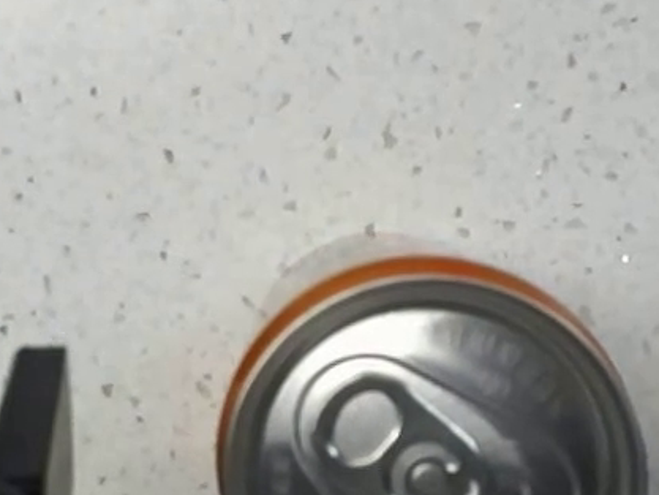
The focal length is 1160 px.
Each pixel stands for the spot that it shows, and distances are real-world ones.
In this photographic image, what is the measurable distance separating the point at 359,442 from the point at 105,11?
141 mm

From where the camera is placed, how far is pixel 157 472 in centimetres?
26.3

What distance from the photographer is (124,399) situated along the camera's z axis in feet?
0.861

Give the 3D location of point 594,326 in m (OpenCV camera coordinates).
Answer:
(0.057, 0.017, 0.266)

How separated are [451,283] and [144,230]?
11.8cm

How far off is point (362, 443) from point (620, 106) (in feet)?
0.442

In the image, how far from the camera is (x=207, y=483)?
0.866ft

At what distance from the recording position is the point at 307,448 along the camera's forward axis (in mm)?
157

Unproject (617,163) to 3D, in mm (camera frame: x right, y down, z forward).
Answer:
(61, -18, 265)

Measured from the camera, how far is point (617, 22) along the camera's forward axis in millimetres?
264

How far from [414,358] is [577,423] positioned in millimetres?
24

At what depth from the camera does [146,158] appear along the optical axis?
0.857ft

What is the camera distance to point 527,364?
161 mm

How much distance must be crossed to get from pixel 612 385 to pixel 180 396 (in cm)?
12.3

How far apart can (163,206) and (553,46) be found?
92 mm

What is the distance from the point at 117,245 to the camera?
0.262 meters

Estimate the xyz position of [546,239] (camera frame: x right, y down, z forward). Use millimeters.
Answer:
(46, -2, 265)

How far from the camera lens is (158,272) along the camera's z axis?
0.262 m
